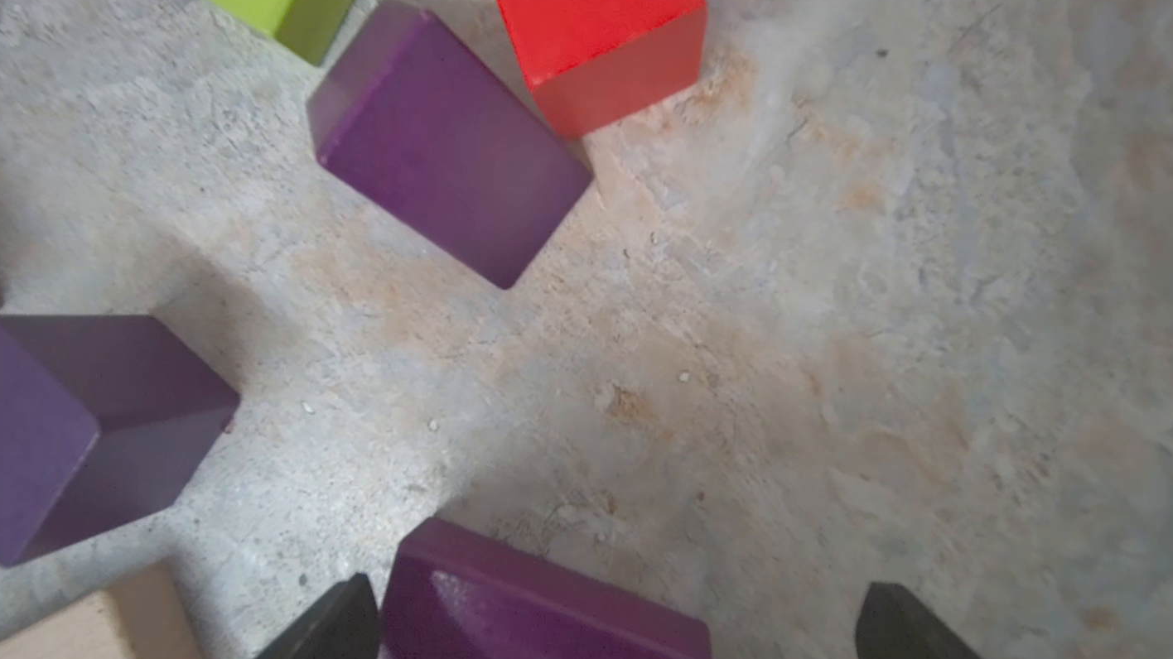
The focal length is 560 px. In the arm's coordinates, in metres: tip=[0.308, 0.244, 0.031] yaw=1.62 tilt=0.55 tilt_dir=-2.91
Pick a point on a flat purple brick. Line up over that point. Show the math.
Flat purple brick: pixel (533, 642)
Spot straight below the gripper: (624, 595)
Gap right in the picture ≈ -0.014 m
Gap up in the picture ≈ -0.005 m
Picture right, in the arm's axes = (cos(yaw), sin(yaw)) = (cos(1.62), sin(1.62)) = (-0.049, 0.999)
Picture up, in the arm's axes = (-sin(yaw), cos(yaw)) = (-0.999, -0.049)
Move = gap right × picture right + gap up × picture up = -0.014 × (-0.049, 0.999) + (-0.005) × (-0.999, -0.049) = (0.006, -0.014) m
Target = tip + move = (0.308, 0.244) + (0.006, -0.014) = (0.314, 0.230) m
Length of the move = √(0.006² + (-0.014)²) = 0.015 m
Lined up to begin with (within 0.02 m)? 0.015 < 0.02, so yes
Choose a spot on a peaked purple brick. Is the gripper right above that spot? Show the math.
Peaked purple brick: pixel (447, 142)
Spot straight below the gripper: (624, 595)
Gap right in the picture ≈ -0.029 m
Gap up in the picture ≈ 0.073 m
Picture right, in the arm's axes = (cos(yaw), sin(yaw)) = (cos(1.62), sin(1.62)) = (-0.049, 0.999)
Picture up, in the arm's axes = (-sin(yaw), cos(yaw)) = (-0.999, -0.049)
Move = gap right × picture right + gap up × picture up = -0.029 × (-0.049, 0.999) + 0.073 × (-0.999, -0.049) = (-0.072, -0.033) m
Target = tip + move = (0.308, 0.244) + (-0.072, -0.033) = (0.236, 0.211) m
Length of the move = √((-0.072)² + (-0.033)²) = 0.079 m
Lined up (within 0.02 m)? 0.079 ≥ 0.02, so no
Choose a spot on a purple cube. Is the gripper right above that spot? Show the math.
Purple cube: pixel (60, 435)
Spot straight below the gripper: (624, 595)
Gap right in the picture ≈ -0.093 m
Gap up in the picture ≈ 0.027 m
Picture right, in the arm's axes = (cos(yaw), sin(yaw)) = (cos(1.62), sin(1.62)) = (-0.049, 0.999)
Picture up, in the arm's axes = (-sin(yaw), cos(yaw)) = (-0.999, -0.049)
Move = gap right × picture right + gap up × picture up = -0.093 × (-0.049, 0.999) + 0.027 × (-0.999, -0.049) = (-0.022, -0.094) m
Target = tip + move = (0.308, 0.244) + (-0.022, -0.094) = (0.286, 0.150) m
Length of the move = √((-0.022)² + (-0.094)²) = 0.097 m
Lined up (within 0.02 m)? 0.097 ≥ 0.02, so no
